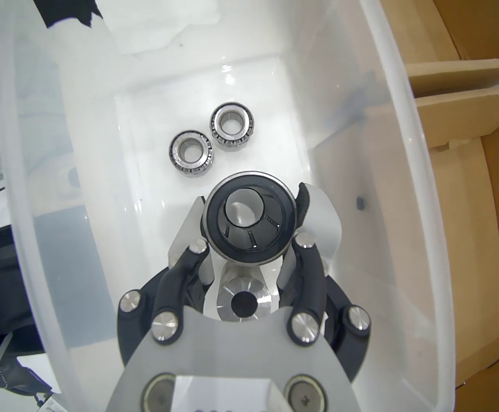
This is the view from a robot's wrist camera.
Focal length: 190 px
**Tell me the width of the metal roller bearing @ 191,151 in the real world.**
Just about 3.6cm.

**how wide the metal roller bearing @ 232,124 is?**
Something like 3.8cm.

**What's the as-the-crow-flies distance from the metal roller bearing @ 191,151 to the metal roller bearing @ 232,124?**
4.5cm or so.

